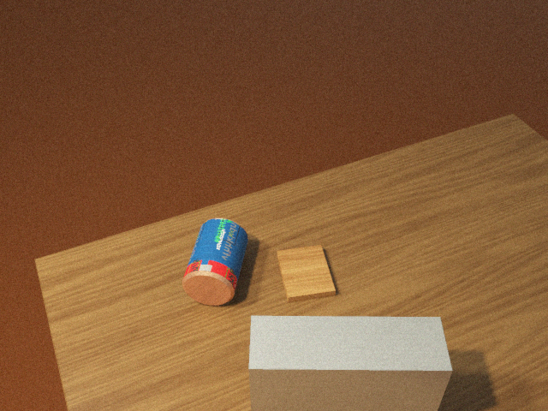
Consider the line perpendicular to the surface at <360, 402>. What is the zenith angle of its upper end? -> 90 degrees
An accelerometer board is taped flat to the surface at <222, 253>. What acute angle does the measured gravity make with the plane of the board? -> 68 degrees
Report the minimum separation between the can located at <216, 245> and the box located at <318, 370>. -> 10.9 centimeters
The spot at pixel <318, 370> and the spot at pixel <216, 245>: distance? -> 26.9 centimeters
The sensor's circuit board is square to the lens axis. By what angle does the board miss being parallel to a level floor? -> 46 degrees
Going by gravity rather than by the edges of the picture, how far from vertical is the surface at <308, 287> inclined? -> 90 degrees
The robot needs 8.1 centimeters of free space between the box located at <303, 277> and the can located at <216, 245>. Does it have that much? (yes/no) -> no
